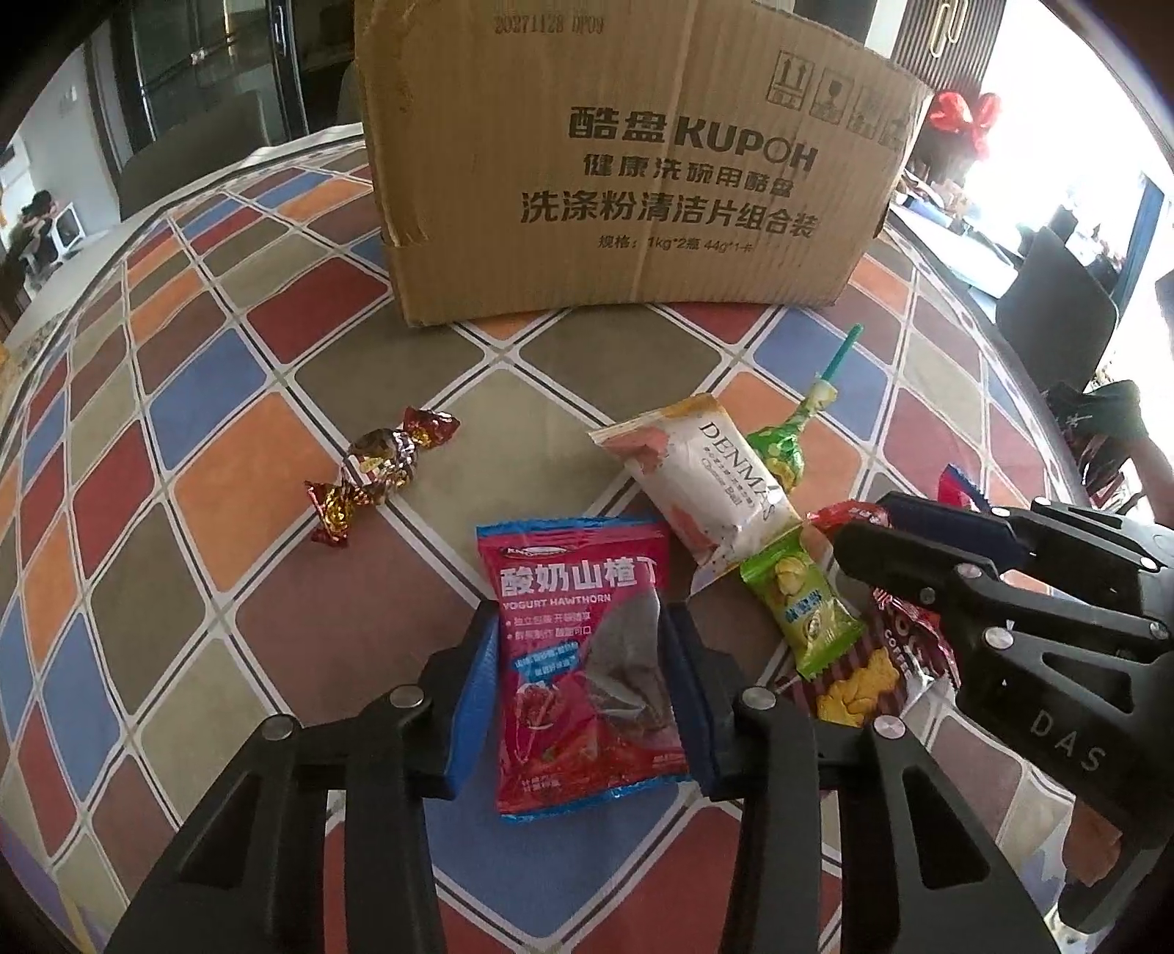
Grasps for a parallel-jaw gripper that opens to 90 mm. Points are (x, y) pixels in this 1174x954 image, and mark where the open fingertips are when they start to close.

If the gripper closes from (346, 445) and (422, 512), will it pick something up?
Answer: Yes

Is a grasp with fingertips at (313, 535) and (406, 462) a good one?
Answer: No

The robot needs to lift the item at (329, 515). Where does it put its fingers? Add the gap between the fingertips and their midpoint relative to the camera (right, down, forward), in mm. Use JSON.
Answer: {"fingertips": [[346, 438], [417, 531]], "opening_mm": 49, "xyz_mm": [-68, -6, 140]}

